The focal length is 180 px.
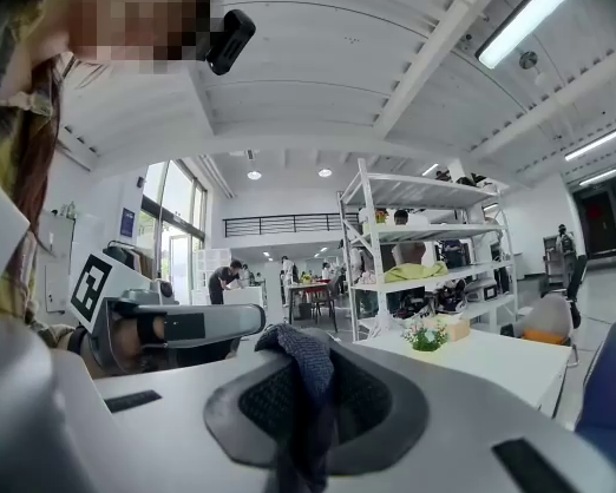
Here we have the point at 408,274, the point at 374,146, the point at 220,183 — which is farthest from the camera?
the point at 220,183

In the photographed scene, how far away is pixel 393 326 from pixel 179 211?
5981 millimetres

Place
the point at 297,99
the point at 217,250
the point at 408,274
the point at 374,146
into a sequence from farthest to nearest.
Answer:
1. the point at 217,250
2. the point at 374,146
3. the point at 297,99
4. the point at 408,274

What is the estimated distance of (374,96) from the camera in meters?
1.509

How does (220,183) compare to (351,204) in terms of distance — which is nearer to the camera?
(351,204)

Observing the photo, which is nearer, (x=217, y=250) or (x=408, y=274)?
(x=408, y=274)

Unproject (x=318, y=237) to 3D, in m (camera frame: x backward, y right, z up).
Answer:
(-7.651, 0.430, 0.385)

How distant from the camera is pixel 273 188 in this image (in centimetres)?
776.6

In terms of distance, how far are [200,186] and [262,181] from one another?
2.584m

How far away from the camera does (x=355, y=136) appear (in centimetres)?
189.6

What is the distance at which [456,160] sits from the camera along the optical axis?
6.896 ft

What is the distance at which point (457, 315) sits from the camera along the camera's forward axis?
2.272 ft

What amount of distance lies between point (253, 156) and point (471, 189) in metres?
5.668

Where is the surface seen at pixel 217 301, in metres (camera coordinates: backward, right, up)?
(-3.436, -1.894, -1.123)

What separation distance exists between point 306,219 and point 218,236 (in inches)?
147.34

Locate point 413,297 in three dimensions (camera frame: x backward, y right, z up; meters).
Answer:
(-1.559, 1.048, -0.507)

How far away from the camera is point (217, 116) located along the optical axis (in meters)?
1.630

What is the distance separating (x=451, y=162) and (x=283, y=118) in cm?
252.1

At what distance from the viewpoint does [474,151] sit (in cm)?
208.3

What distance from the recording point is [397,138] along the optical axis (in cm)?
197.1

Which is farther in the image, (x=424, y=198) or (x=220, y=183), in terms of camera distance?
(x=220, y=183)

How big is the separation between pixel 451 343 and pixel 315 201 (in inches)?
297.69

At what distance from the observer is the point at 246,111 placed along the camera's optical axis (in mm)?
1653
